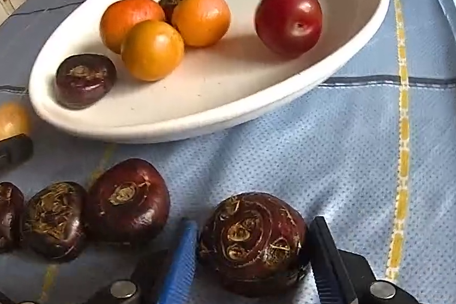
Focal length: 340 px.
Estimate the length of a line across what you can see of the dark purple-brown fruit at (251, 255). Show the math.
Physical size ~ 3.8 cm
Edges: (251, 296), (252, 192)
Apparent size = sqrt((252 - 251)**2 + (296 - 192)**2) = 104 px
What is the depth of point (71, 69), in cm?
19.2
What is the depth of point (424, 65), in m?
0.176
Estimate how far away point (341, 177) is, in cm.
14.3
